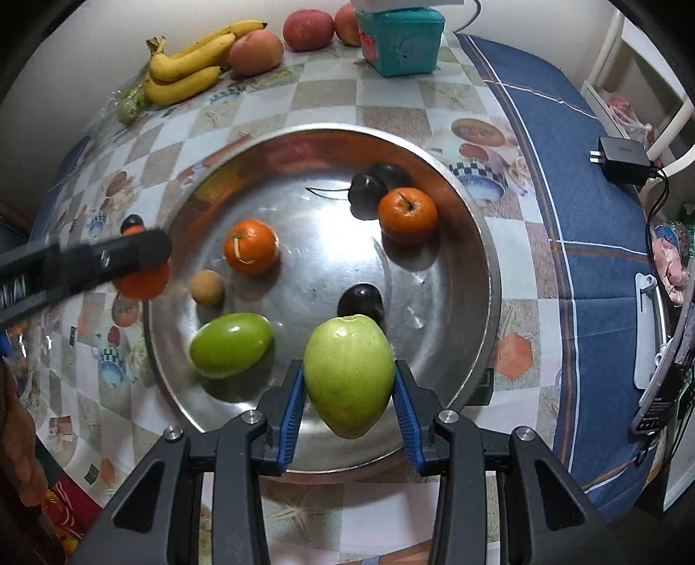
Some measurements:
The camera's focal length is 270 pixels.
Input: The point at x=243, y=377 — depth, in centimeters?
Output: Somewhere near 16.7 cm.
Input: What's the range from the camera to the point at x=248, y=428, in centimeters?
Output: The point at x=248, y=428 sits about 7.1 cm away.
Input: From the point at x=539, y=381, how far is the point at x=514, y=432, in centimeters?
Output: My estimate is 11.4 cm.
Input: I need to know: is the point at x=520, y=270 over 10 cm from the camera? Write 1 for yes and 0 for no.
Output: 1
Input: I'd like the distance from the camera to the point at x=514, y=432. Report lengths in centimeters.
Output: About 6.4 cm from the camera.
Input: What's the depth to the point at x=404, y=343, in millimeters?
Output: 161 mm, roughly.
